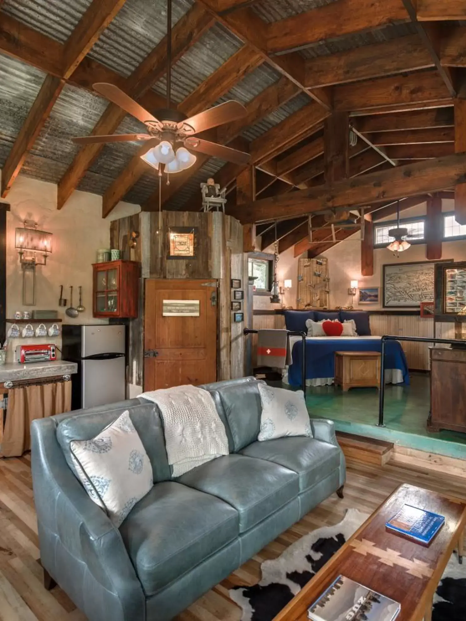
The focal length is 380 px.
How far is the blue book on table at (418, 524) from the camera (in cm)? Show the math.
Endpoints: (393, 515), (436, 534)
Physical size ≈ 24.6 cm
Apparent size = √((436 − 393)² + (534 − 515)²) = 47 px
Distance = focal length × physical size / apparent size = 380 × 24.6 / 47 = 198.9 cm
